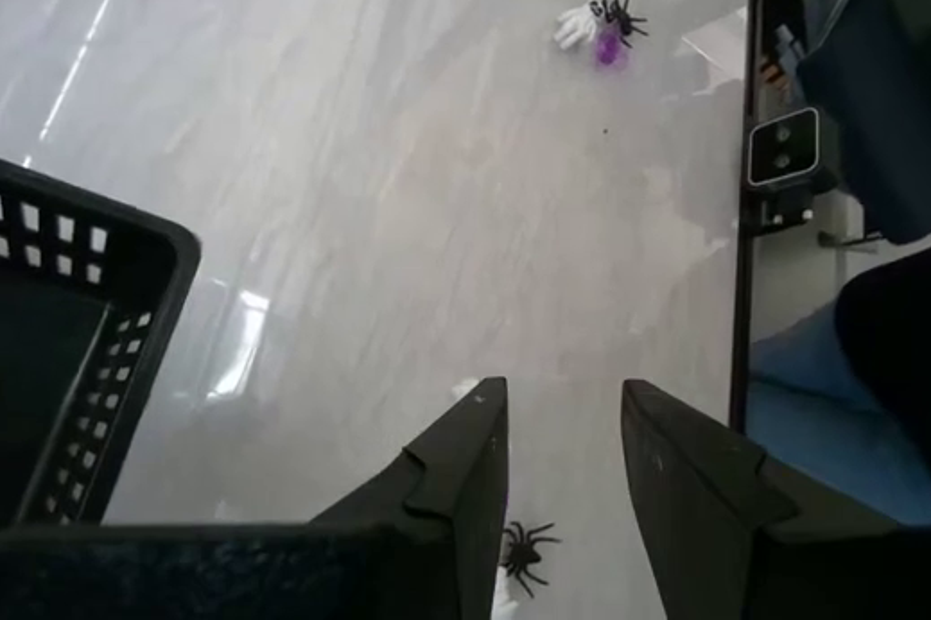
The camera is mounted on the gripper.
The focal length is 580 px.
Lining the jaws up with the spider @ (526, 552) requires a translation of 5 mm left and 126 mm down.
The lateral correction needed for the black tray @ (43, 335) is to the left.
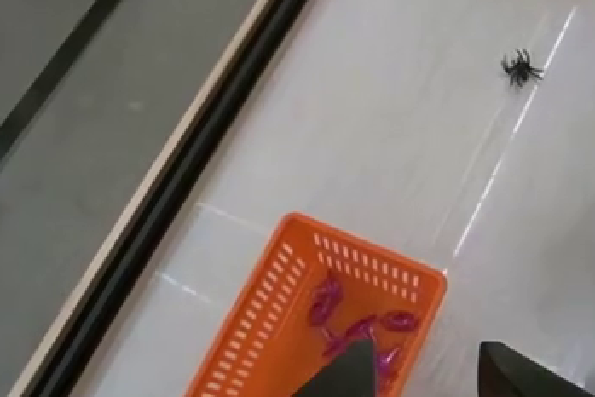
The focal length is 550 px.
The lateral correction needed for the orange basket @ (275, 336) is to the left.
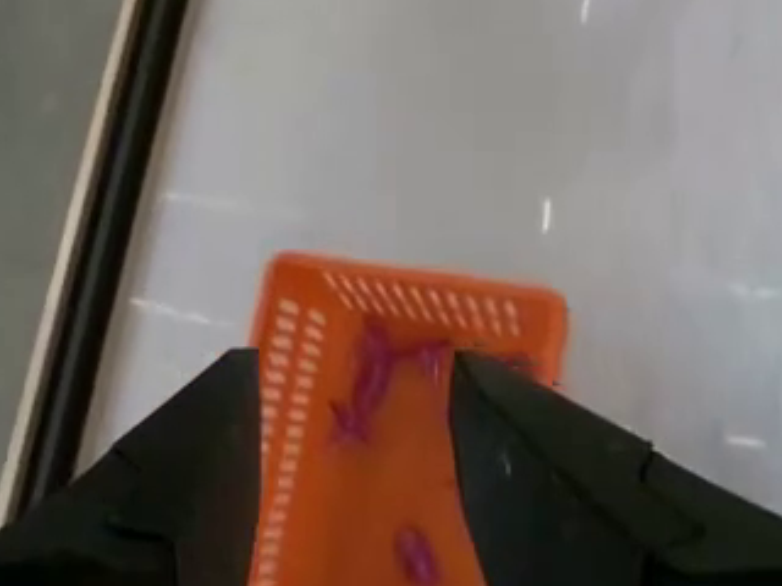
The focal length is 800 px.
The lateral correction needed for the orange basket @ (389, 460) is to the right.
